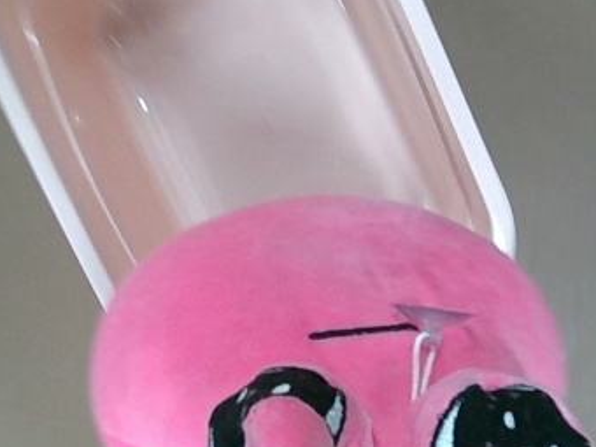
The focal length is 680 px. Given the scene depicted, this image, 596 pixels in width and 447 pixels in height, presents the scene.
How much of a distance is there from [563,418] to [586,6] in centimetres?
40.2

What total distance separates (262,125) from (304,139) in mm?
32

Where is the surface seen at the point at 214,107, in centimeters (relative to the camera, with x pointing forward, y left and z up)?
(50.4, 6.0, 8.4)

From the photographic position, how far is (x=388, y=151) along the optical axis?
49.2cm

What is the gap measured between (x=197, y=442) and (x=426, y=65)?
24.6 centimetres

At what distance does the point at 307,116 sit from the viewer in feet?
1.631

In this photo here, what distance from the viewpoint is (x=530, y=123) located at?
0.492m

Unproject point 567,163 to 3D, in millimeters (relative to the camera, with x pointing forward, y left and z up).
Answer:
(493, -199, 44)

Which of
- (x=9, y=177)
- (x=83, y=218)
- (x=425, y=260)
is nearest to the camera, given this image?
(x=425, y=260)

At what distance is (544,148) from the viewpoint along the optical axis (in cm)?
49.3

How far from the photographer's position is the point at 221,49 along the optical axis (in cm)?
50.0

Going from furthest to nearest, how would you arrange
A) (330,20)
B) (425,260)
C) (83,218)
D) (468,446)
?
(330,20) → (83,218) → (425,260) → (468,446)

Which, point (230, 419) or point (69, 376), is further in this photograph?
point (69, 376)

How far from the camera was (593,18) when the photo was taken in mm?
480

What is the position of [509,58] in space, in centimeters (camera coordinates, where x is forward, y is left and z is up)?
(48.9, -15.4, 12.0)

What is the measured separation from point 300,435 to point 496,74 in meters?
0.405

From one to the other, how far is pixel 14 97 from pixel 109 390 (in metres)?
0.239

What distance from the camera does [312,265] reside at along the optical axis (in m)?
0.229

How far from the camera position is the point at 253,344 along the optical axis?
198mm

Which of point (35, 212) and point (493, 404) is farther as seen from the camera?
point (35, 212)

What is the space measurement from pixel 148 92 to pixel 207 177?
0.249ft

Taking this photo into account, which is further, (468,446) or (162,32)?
(162,32)

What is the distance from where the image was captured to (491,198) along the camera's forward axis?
0.369 m
